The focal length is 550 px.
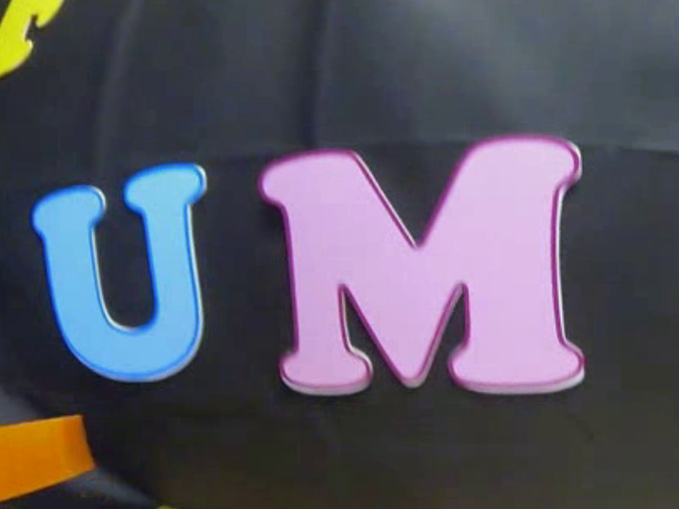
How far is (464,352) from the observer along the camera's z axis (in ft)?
1.884

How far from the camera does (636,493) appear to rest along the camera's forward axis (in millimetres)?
530

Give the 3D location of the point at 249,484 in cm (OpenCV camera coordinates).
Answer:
(-15.9, 37.8, 73.8)

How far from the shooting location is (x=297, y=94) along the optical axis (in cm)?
63.5

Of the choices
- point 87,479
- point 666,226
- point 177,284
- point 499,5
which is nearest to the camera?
point 666,226

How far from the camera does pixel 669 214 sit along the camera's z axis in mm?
490

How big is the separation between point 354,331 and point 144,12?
633 mm

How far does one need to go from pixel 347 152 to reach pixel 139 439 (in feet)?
1.897

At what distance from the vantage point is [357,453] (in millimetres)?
654

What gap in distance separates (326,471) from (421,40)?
2.085 ft

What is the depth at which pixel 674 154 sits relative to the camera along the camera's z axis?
0.488 m

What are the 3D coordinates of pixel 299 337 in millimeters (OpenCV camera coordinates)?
(-51, 112, 646)

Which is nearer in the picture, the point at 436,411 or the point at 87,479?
the point at 436,411

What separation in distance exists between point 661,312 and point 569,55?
35.0 centimetres

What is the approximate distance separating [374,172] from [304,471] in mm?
460

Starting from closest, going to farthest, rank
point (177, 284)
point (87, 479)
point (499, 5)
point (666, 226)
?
point (666, 226)
point (499, 5)
point (177, 284)
point (87, 479)

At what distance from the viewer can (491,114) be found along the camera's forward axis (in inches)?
21.91

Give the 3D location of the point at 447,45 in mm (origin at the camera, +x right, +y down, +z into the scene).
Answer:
(105, -279, 575)

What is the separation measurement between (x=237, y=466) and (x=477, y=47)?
0.708m

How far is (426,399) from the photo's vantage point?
0.602m

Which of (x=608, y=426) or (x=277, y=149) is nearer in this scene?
(x=608, y=426)

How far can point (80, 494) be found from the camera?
771 mm
